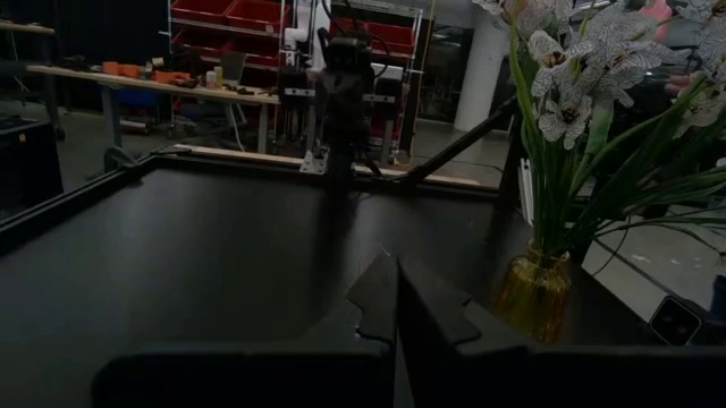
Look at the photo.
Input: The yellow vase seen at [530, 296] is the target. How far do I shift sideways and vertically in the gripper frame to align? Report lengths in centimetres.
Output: 12.9 cm right, then 12.2 cm down
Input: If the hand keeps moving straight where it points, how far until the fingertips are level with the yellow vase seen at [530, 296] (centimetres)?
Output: 17.0 cm
